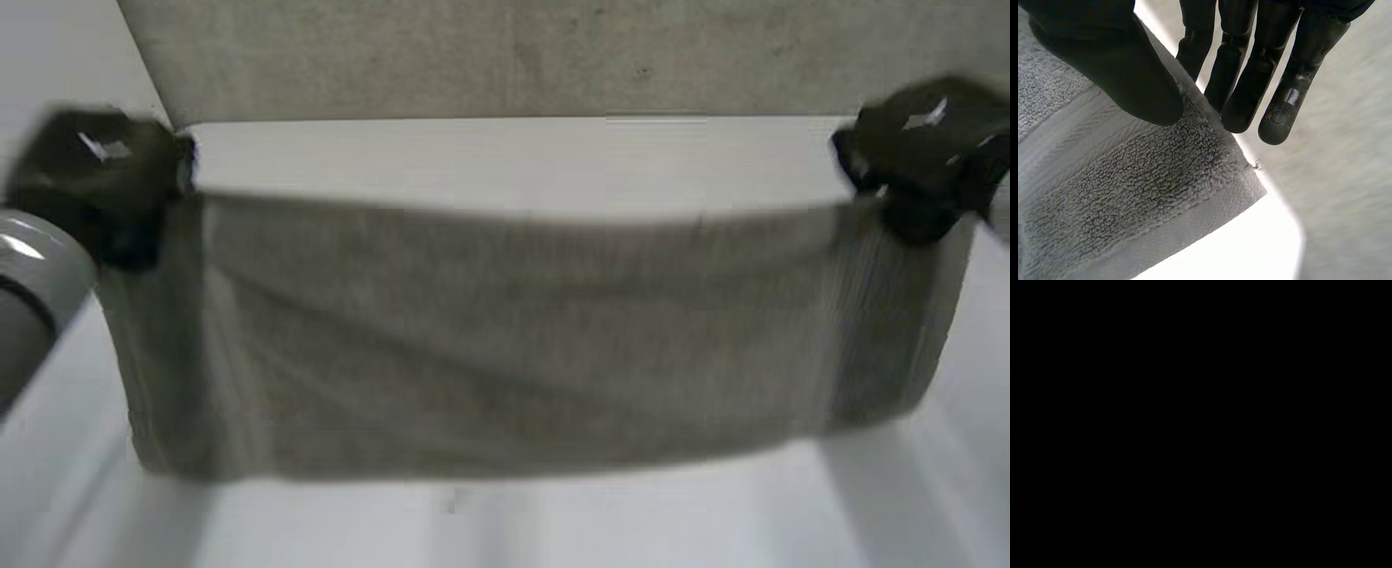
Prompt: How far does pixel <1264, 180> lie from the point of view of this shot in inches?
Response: 26.4 in

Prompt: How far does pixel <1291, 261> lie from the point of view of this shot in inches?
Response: 21.4 in

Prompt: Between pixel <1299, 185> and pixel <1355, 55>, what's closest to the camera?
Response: pixel <1355, 55>

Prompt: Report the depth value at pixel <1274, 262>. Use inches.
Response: 19.4 in

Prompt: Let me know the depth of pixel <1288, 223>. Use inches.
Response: 24.7 in

